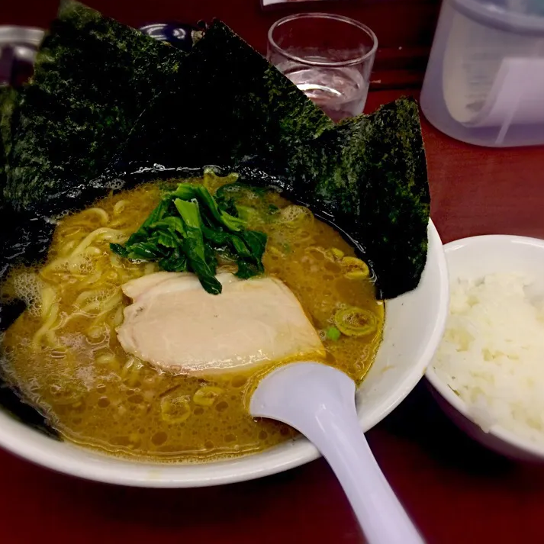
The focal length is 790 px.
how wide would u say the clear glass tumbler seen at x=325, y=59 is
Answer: Around 77 millimeters
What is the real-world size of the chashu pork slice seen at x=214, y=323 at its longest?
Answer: Around 86 millimeters
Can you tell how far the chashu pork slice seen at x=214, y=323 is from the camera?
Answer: Around 354 millimeters
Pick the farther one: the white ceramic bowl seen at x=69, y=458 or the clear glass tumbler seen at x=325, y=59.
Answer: The clear glass tumbler
